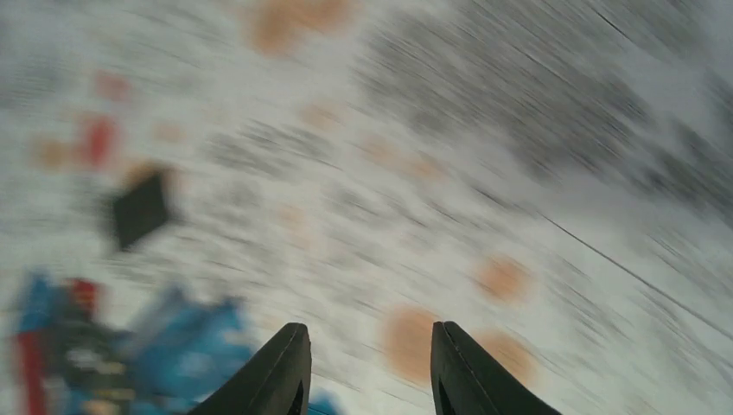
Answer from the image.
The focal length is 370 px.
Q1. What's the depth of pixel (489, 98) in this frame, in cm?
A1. 18.3 centimeters

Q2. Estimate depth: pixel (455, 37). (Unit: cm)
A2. 19.2 centimeters

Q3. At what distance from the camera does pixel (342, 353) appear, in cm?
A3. 20.9 centimeters

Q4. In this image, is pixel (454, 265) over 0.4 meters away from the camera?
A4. no

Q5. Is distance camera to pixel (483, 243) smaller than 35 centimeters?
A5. yes

